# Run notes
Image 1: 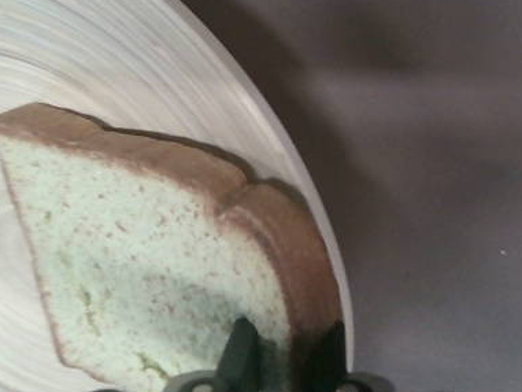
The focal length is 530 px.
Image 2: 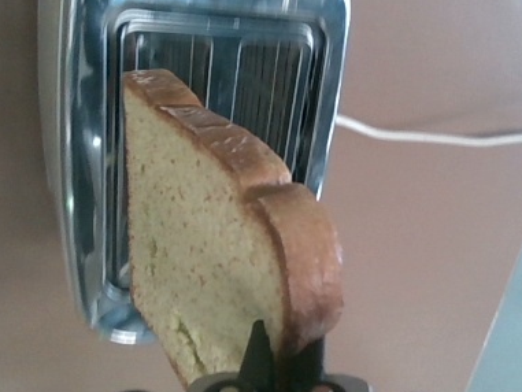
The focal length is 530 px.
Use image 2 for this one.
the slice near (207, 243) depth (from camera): 7 inches.
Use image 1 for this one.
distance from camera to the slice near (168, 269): 7 inches.
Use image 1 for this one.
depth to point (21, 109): 8 inches.
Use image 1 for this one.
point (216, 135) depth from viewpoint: 7 inches.
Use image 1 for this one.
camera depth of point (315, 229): 6 inches.
